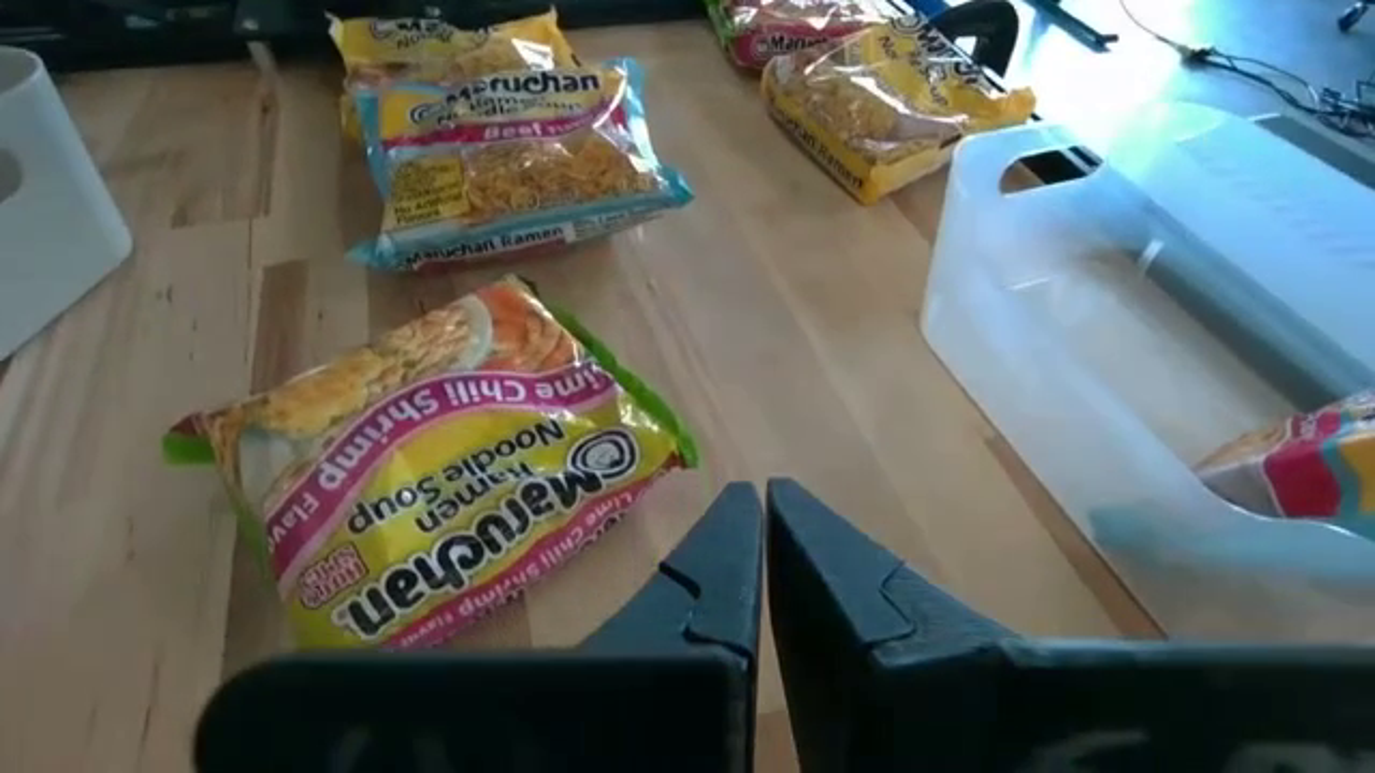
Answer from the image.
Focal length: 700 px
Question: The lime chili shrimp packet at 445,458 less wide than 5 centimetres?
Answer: No.

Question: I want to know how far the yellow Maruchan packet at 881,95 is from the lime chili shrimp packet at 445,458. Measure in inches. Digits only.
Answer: 11.5

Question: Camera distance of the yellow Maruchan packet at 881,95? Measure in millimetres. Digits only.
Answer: 369

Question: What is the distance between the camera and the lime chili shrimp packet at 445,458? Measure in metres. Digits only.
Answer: 0.215

